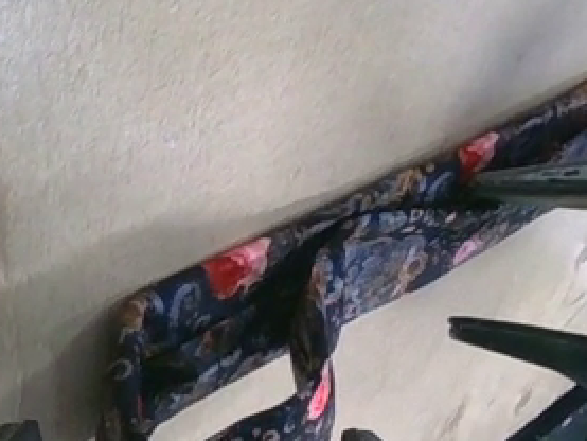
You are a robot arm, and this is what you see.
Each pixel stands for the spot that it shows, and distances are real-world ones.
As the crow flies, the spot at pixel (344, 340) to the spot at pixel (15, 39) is 146 millimetres.
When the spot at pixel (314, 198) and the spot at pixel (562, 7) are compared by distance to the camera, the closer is the spot at pixel (314, 198).
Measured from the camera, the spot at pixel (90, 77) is 143 millimetres away.
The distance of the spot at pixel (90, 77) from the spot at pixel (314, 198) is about 76 millimetres.
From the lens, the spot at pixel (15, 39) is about 129 millimetres away.
